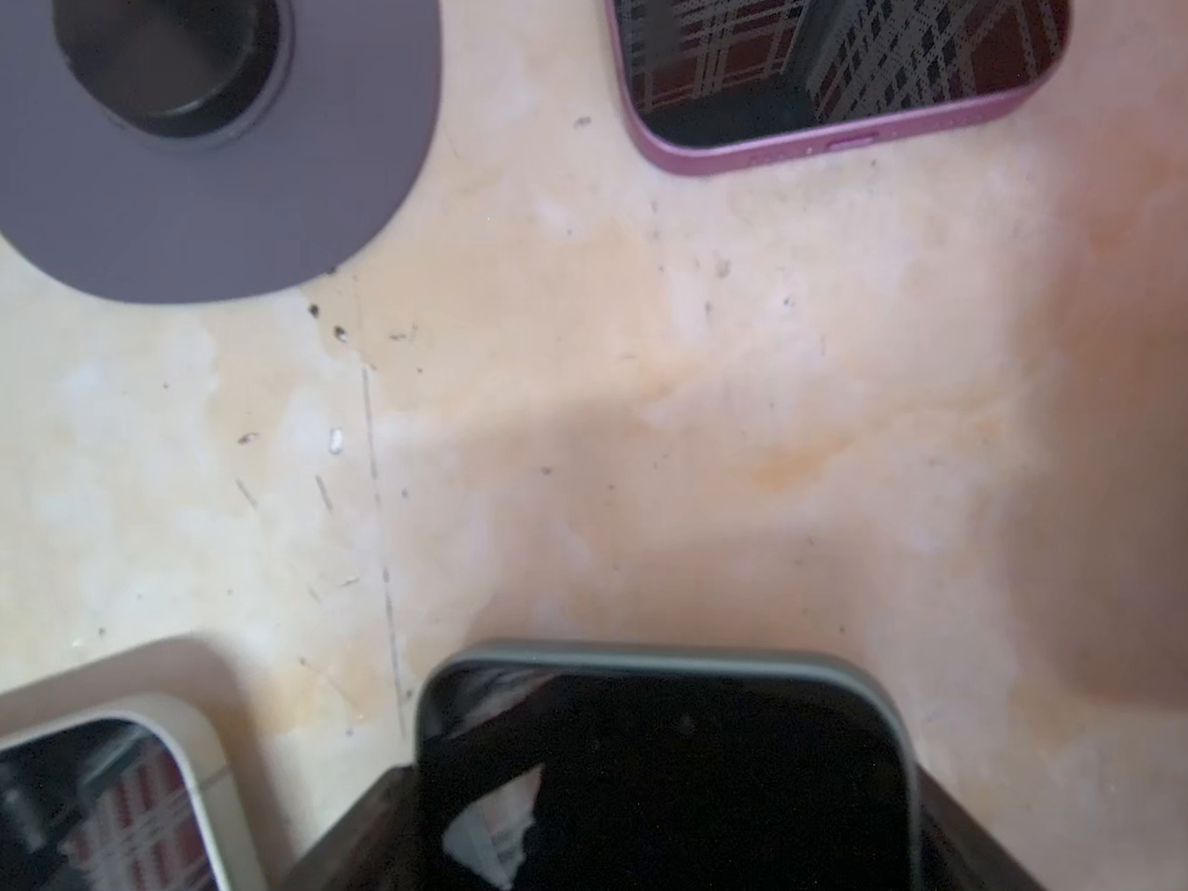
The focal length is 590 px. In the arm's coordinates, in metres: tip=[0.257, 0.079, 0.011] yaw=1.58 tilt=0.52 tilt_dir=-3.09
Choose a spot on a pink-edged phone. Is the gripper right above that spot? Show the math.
Pink-edged phone: pixel (775, 59)
Where the gripper would land: (648, 803)
Gap right in the picture ≈ 0.020 m
Gap up in the picture ≈ 0.116 m
Picture right, in the arm's axes = (cos(yaw), sin(yaw)) = (cos(1.58), sin(1.58)) = (-0.009, 1.000)
Picture up, in the arm's axes = (-sin(yaw), cos(yaw)) = (-1.000, -0.009)
Move = gap right × picture right + gap up × picture up = 0.020 × (-0.009, 1.000) + 0.116 × (-1.000, -0.009) = (-0.116, 0.019) m
Goal = tip + move = (0.257, 0.079) + (-0.116, 0.019) = (0.141, 0.098) m
Distance to move = √((-0.116)² + 0.019²) = 0.118 m
Lined up (within 0.02 m)? 0.118 ≥ 0.02, so no
